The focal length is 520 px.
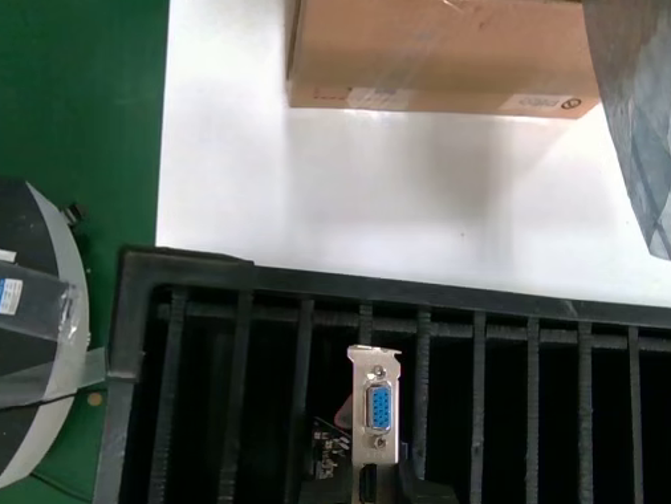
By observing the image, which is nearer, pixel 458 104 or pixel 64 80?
pixel 458 104

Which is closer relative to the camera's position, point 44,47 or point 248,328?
point 248,328

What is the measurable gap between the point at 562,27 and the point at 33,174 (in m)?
1.10

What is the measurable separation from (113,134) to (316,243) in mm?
887

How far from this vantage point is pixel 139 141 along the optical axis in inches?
46.46

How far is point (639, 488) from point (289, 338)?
0.26 m

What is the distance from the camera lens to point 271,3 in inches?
20.48

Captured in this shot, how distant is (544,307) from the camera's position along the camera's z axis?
0.34 meters

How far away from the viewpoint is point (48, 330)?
84.0 centimetres

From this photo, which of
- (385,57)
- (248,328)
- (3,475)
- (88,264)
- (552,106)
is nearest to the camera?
(248,328)

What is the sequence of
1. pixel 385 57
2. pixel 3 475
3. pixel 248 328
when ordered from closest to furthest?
pixel 248 328 → pixel 385 57 → pixel 3 475

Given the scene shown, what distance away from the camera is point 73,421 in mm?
1034

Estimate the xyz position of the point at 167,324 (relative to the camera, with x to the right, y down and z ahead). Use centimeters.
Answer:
(-10.5, 4.5, 32.4)

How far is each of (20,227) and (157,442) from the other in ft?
2.35

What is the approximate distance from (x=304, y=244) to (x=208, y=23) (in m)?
0.23

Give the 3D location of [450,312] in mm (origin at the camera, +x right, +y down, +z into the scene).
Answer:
(75, 40, 337)

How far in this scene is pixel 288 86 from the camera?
473 millimetres

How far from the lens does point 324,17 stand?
36.9 centimetres

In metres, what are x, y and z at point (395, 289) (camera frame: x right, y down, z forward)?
(0.039, 0.024, 0.332)

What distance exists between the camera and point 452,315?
34.0 centimetres

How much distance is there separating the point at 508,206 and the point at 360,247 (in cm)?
15.6

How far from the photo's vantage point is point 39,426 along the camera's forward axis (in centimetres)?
83.0

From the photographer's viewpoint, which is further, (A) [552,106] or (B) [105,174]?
(B) [105,174]
